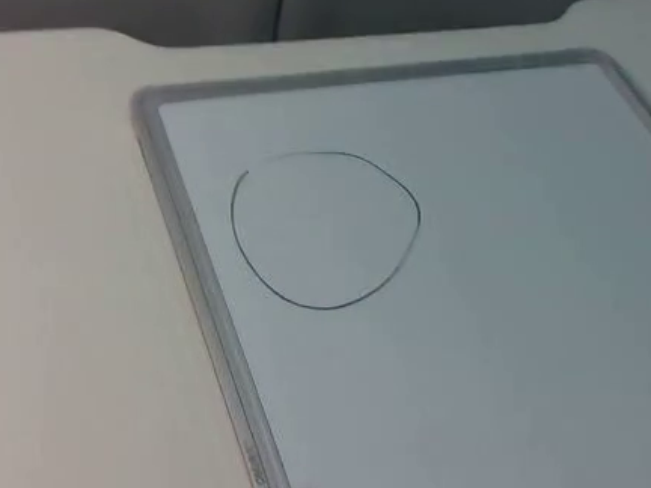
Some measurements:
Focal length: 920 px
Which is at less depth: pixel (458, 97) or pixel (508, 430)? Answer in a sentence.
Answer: Depth-wise, of pixel (458, 97) and pixel (508, 430), the nearer is pixel (508, 430).
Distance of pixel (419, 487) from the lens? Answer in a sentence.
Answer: Looking through the camera, pixel (419, 487) is about 47.7 cm away.
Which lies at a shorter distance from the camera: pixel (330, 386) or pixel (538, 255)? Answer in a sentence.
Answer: Comparing pixel (330, 386) with pixel (538, 255), the nearer to the camera is pixel (330, 386).
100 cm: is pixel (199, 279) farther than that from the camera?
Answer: no
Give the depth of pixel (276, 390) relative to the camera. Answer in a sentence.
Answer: As far as I can tell, pixel (276, 390) is 50.4 cm from the camera.
